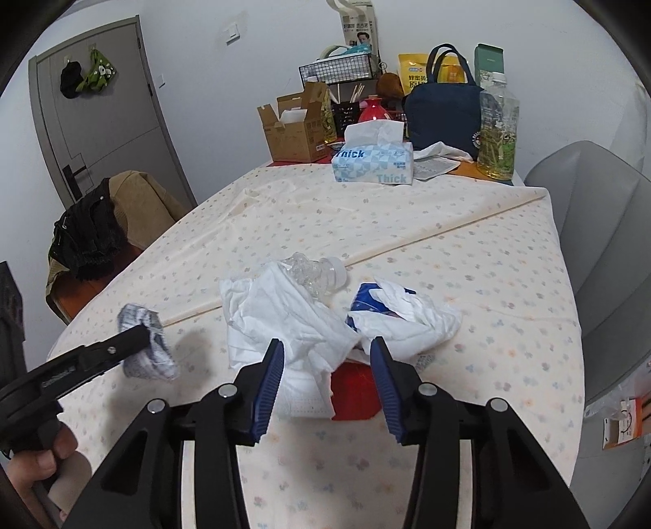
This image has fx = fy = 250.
### Where along the depth axis is the navy bag located at column 444, row 110, counting from the camera?
[A] 8 inches
[B] 17 inches
[C] 5 inches
[D] 11 inches
B

### Find the distance between the tissue box located at column 372, row 163 and the camera.
[A] 15 inches
[B] 7 inches
[C] 30 inches
A

### How far into the scene is the red packet located at column 354, row 397, counting from the camera?
[A] 7 inches
[B] 1 inch
[C] 14 inches
[D] 3 inches
A

### i need the depth for the cardboard box located at column 297, row 130
[A] 36 inches
[B] 20 inches
B

### I need to know which of the surface at column 249, row 107 and the flowered tablecloth located at column 407, row 228 is farther from the camera.
[A] the flowered tablecloth located at column 407, row 228
[B] the surface at column 249, row 107
B

### Which is nearer in depth, the surface at column 434, row 356 or the surface at column 455, row 264?
[A] the surface at column 434, row 356
[B] the surface at column 455, row 264
A

### Does the surface at column 246, row 204 or the surface at column 140, row 155 sit farther from the camera?
[A] the surface at column 246, row 204
[B] the surface at column 140, row 155
B

### Which of the surface at column 139, row 220 and the surface at column 429, row 374 is the camera farther from?
[A] the surface at column 429, row 374
[B] the surface at column 139, row 220
B

